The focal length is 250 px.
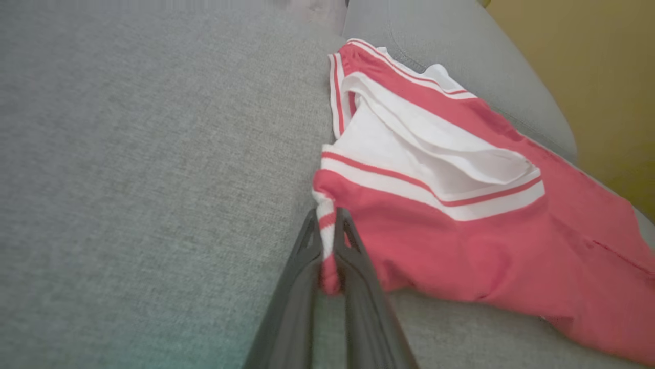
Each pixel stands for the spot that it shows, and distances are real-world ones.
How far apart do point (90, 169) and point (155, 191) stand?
0.026 meters

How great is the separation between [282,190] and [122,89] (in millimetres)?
92

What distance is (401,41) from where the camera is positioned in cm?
44.1

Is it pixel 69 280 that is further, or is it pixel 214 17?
pixel 214 17

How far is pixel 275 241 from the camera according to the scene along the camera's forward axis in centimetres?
10.7

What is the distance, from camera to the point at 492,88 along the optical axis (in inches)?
18.40

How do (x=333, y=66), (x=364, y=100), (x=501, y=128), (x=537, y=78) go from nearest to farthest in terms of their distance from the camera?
(x=364, y=100) < (x=333, y=66) < (x=501, y=128) < (x=537, y=78)

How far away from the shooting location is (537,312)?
0.124 meters

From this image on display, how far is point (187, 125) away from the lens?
12.0 cm

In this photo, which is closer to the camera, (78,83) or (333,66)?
(78,83)

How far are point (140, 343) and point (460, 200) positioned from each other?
6.54 inches

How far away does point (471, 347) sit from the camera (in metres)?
0.117

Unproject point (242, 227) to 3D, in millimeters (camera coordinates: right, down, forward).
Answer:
(-36, 14, 105)

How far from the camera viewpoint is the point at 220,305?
0.089 metres

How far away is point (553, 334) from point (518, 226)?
0.066 metres

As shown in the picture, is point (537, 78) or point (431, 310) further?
point (537, 78)

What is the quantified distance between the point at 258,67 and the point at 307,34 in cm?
9.3

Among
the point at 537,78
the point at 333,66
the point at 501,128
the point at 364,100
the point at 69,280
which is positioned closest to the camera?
the point at 69,280

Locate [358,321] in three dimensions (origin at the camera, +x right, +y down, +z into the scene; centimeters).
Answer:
(0.8, 3.1, 6.1)

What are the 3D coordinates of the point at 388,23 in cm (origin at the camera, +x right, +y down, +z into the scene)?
(12.0, -33.6, 47.9)

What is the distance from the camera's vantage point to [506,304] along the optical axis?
0.398 feet

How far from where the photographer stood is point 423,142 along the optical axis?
6.17 inches

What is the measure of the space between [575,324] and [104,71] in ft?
0.935
